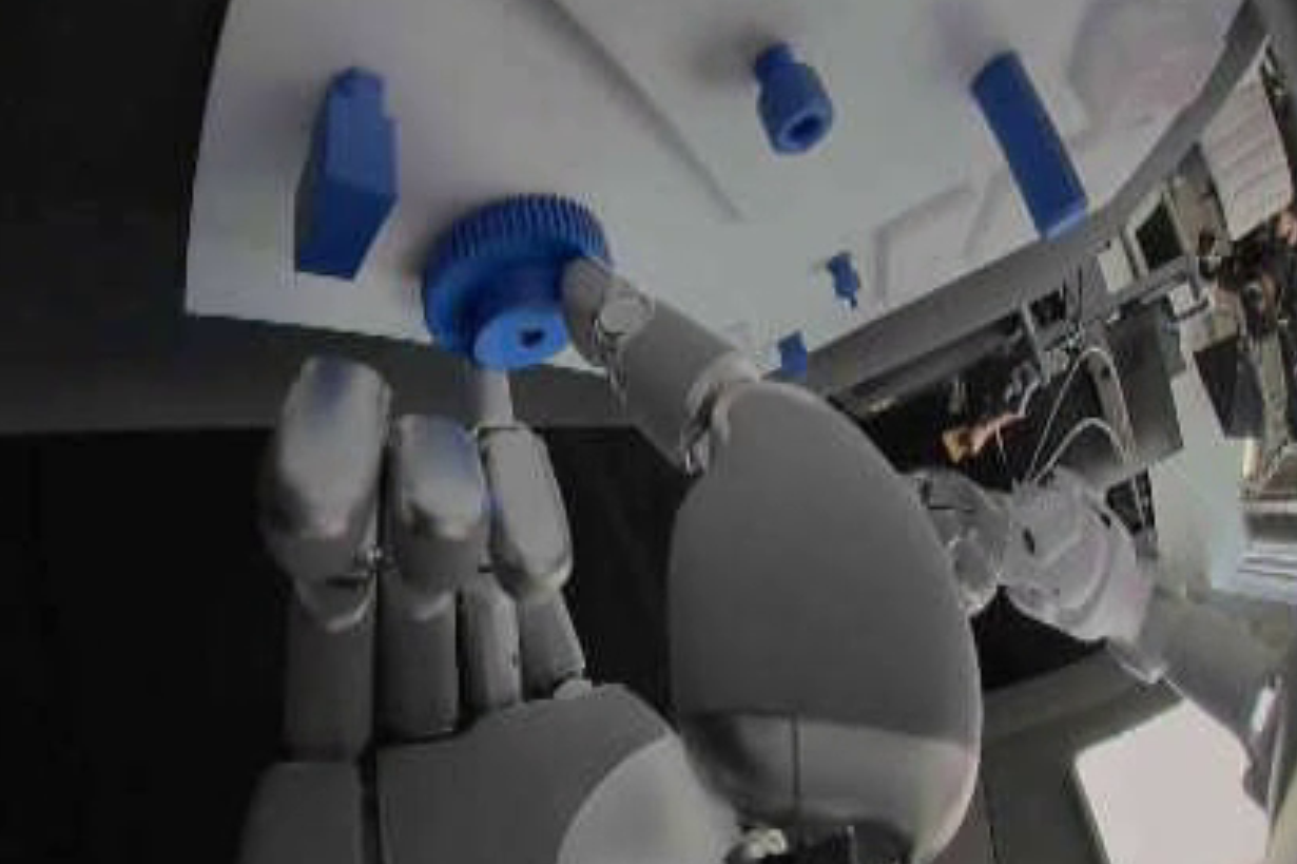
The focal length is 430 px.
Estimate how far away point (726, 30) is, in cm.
6.4
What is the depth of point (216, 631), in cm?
18.7
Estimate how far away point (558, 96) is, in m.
0.083
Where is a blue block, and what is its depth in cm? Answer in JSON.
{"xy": [349, 185], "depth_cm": 5.7}
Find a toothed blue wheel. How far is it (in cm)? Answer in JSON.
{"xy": [491, 286], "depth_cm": 11.8}
